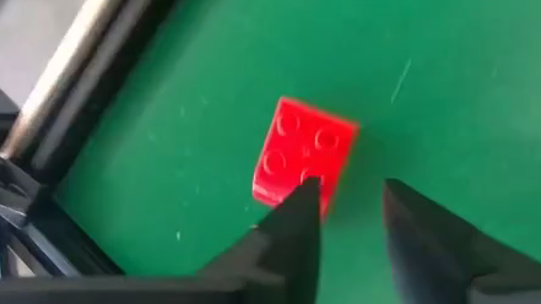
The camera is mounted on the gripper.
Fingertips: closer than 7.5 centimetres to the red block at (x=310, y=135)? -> Yes
